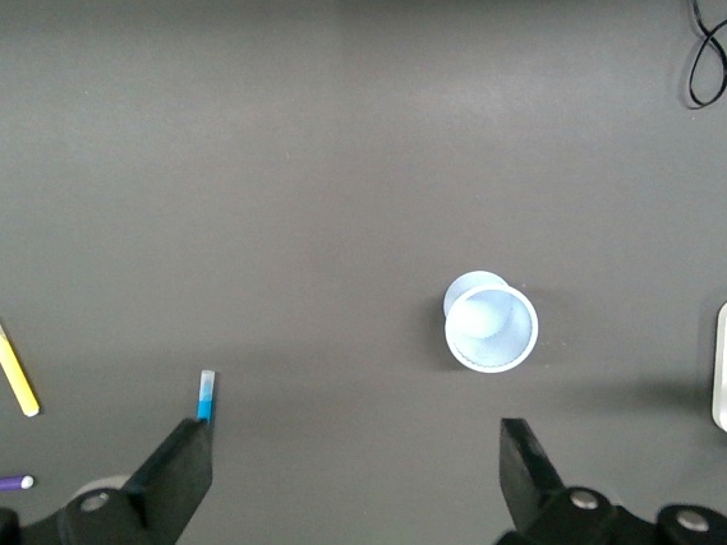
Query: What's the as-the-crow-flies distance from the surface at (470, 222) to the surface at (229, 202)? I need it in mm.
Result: 280 mm
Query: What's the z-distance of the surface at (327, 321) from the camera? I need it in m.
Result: 0.593 m
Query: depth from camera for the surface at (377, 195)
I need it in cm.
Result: 56.5 cm
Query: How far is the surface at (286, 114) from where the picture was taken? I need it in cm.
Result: 55.5 cm
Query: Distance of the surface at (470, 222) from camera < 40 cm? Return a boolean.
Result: false
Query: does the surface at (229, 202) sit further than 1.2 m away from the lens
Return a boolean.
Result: false
